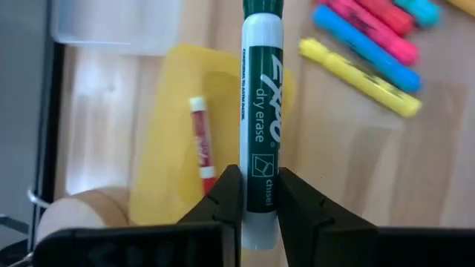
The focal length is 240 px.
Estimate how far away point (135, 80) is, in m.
0.352
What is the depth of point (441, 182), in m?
0.254
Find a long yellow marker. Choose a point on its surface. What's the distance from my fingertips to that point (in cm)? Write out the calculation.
Where the fingertips would meet: pixel (261, 177), depth ≈ 11.0 cm
Long yellow marker: pixel (399, 102), depth ≈ 24.5 cm
Ahead = object depth - fingertip depth = 24.5 - 11.0 = 13.5 cm
Right of the fingertips ≈ 15.5 cm
Down from the fingertips ≈ -5.3 cm
Total distance = sqrt(ahead^2 + right^2 + down^2) = sqrt(13.5^2 + 15.5^2 + (-5.3)^2) = 21.2 cm
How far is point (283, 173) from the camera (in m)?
0.095
